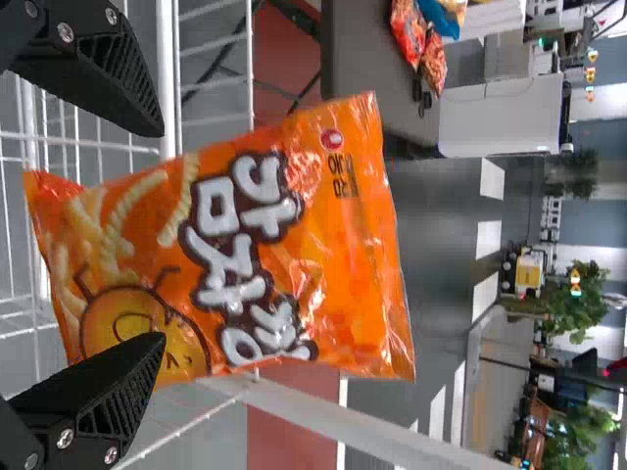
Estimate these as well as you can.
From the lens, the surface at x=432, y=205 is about 149 inches away.
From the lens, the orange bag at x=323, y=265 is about 8 inches away.
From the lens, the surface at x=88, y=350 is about 9 inches away.
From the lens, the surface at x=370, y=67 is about 39 inches away.
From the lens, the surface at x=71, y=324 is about 9 inches away.
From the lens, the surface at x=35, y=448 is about 3 inches away.
